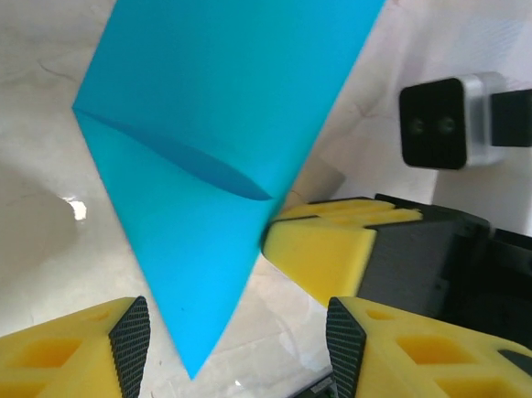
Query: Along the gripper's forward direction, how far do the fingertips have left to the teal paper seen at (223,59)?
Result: 3.9 cm
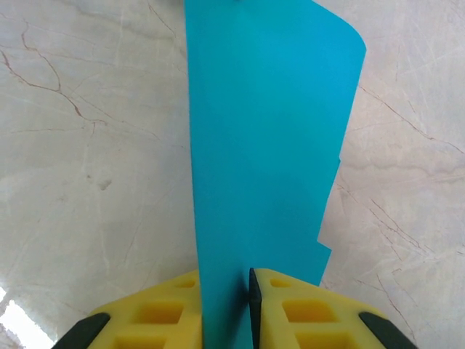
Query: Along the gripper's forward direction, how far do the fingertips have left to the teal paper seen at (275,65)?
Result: 6.3 cm
